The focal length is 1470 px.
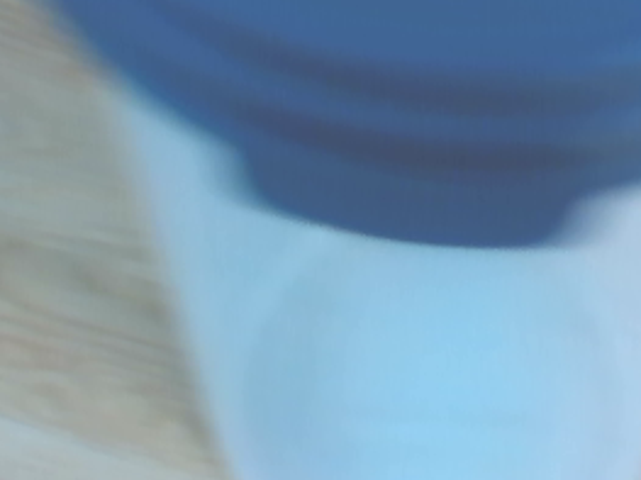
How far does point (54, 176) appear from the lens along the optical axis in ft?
1.347

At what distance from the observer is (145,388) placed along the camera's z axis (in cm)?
37.6

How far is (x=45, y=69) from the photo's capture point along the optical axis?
43.0cm

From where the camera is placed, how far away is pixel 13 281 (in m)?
0.393

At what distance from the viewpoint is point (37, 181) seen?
41.0cm

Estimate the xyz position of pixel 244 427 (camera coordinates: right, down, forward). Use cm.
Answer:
(-1.8, 4.6, 35.5)

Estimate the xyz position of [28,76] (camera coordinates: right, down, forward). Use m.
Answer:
(-0.085, -0.048, 0.429)

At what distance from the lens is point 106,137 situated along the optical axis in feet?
1.367

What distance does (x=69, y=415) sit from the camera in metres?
0.372

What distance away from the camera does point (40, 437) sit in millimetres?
369

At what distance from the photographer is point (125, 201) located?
1.330 feet

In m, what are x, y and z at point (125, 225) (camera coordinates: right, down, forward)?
(-0.053, -0.004, 0.401)
